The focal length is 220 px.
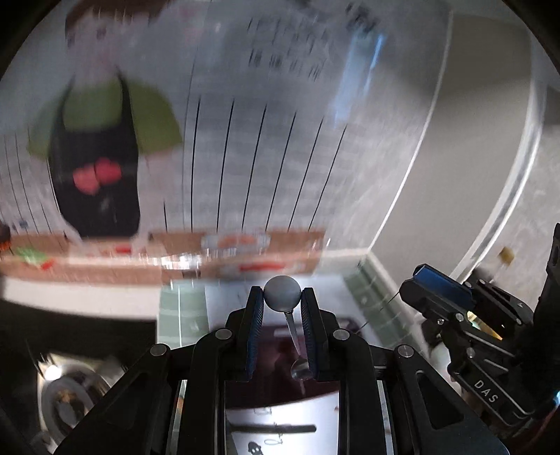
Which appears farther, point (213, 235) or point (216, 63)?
point (213, 235)

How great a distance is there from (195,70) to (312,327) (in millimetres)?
267

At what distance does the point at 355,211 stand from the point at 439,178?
0.18 meters

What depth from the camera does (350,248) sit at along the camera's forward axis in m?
0.46

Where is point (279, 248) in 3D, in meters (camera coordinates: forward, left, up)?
(0.393, 0.002, -0.022)

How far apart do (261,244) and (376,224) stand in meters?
0.26

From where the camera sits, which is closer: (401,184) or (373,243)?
(401,184)

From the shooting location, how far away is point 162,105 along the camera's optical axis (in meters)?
0.19

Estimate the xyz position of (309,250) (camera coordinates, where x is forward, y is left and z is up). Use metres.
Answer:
(0.418, -0.056, -0.027)

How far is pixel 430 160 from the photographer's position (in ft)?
1.04

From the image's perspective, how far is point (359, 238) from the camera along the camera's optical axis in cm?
45.2

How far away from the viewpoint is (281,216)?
35.0cm

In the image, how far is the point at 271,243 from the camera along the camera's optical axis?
0.38 m

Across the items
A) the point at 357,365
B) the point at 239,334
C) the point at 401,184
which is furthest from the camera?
the point at 401,184

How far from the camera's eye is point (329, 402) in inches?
9.85

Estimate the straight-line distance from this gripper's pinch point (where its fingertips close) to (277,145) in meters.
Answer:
0.21

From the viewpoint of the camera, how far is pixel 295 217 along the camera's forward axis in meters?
0.36

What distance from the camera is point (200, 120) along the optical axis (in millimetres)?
218

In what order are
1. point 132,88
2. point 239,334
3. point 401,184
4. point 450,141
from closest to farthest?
point 239,334 → point 132,88 → point 450,141 → point 401,184

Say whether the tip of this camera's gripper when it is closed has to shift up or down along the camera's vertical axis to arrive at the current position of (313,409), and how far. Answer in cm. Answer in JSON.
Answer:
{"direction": "down", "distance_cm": 21.9}

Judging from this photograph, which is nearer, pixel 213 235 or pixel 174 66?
pixel 174 66

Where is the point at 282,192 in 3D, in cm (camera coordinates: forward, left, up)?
(32.2, -0.3, 6.7)

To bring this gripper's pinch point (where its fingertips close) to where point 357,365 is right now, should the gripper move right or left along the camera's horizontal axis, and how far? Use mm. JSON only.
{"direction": "right", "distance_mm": 26}

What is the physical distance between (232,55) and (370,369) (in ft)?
0.95

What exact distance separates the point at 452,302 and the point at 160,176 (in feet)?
1.07

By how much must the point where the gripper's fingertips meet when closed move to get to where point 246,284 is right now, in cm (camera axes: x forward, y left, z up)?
(27.1, 6.4, -5.6)

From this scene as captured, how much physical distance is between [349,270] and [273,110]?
0.39 meters
